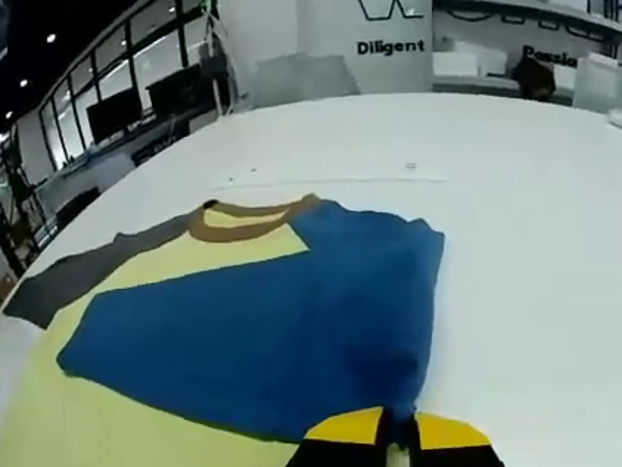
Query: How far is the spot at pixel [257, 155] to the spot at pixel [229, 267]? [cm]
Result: 29.9 cm.
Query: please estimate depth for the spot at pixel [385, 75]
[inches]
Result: 86.3 in.
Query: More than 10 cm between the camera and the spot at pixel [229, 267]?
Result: Yep.
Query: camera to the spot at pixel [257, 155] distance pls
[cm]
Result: 48.2 cm.
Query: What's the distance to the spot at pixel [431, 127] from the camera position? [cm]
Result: 45.2 cm.
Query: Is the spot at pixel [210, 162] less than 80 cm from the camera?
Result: Yep.
